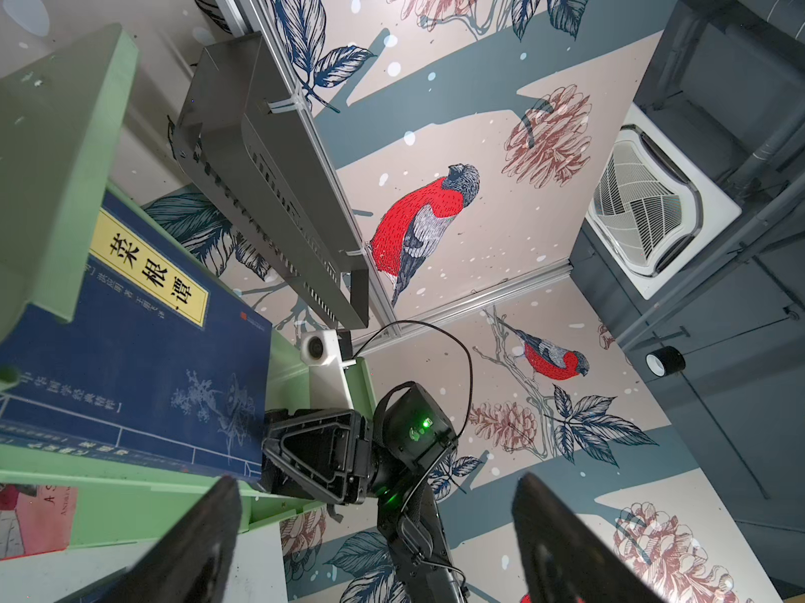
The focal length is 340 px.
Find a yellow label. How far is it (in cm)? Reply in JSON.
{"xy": [117, 245], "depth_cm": 20.3}
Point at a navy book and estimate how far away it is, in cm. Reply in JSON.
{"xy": [140, 386], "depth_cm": 19.6}
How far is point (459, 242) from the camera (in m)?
0.770
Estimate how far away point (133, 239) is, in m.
0.215
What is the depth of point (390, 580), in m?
0.772
